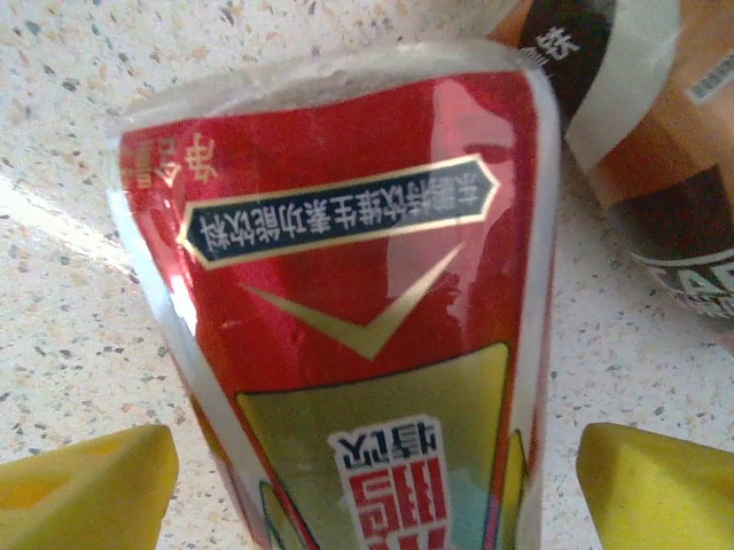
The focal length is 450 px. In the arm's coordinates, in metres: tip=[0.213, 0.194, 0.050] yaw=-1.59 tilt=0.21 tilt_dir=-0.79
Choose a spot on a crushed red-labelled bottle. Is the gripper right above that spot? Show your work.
Crushed red-labelled bottle: at (356, 287)
Going straight down, the gripper lands at: (375, 446)
Error right in the picture ≈ -0.006 m
Error up in the picture ≈ 0.043 m
Picture right, in the arm's axes = (cos(yaw), sin(yaw)) = (cos(-1.59), sin(-1.59)) = (-0.019, -1.000)
Picture up, in the arm's axes = (-sin(yaw), cos(yaw)) = (1.000, -0.019)
Move = error right × picture right + error up × picture up = -0.006 × (-0.019, -1.000) + 0.043 × (1.000, -0.019) = (0.043, 0.005) m
Goal = tip + move = (0.213, 0.194) + (0.043, 0.005) = (0.256, 0.199) m
Distance to move = √(0.043² + 0.005²) = 0.043 m
Lined up (within 0.02 m)? 0.043 ≥ 0.02, so no
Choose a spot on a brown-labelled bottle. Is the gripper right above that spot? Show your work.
Brown-labelled bottle: at (655, 160)
Going straight down, the gripper lands at: (375, 446)
Error right in the picture ≈ 0.056 m
Error up in the picture ≈ 0.056 m
Picture right, in the arm's axes = (cos(yaw), sin(yaw)) = (cos(-1.59), sin(-1.59)) = (-0.019, -1.000)
Picture up, in the arm's axes = (-sin(yaw), cos(yaw)) = (1.000, -0.019)
Move = error right × picture right + error up × picture up = 0.056 × (-0.019, -1.000) + 0.056 × (1.000, -0.019) = (0.055, -0.057) m
Goal = tip + move = (0.213, 0.194) + (0.055, -0.057) = (0.268, 0.137) m
Distance to move = √(0.055² + (-0.057)²) = 0.079 m
Lined up (within 0.02 m)? 0.079 ≥ 0.02, so no
